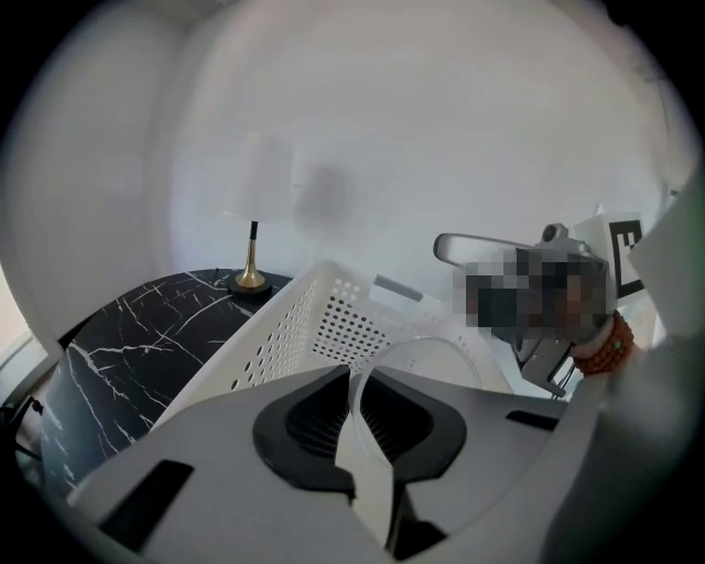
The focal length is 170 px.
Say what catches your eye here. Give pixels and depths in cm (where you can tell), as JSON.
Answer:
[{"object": "clear cup", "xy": [441, 369]}, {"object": "white perforated basket", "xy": [331, 320], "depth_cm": 28.6}]

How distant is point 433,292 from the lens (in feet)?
1.627

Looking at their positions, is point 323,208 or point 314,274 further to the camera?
point 323,208

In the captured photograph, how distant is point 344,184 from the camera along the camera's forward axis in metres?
0.417

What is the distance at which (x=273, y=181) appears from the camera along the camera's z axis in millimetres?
298

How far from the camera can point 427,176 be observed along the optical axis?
1.212 feet

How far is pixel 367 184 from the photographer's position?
1.336 feet

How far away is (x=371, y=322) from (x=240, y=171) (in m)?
0.377

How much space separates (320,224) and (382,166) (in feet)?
0.781

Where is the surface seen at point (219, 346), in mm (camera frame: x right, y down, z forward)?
(-255, 123, 257)

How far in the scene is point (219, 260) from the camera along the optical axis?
1.996 ft

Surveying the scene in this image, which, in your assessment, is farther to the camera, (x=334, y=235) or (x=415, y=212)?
(x=334, y=235)

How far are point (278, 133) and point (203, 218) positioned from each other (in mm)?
479

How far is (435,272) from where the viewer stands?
1.539ft

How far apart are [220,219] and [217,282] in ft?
0.987

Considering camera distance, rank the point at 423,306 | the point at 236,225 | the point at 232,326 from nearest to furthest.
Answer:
the point at 423,306
the point at 232,326
the point at 236,225

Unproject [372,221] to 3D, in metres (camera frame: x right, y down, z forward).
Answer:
(0.055, -0.169, 0.447)

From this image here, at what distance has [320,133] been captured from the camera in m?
0.365
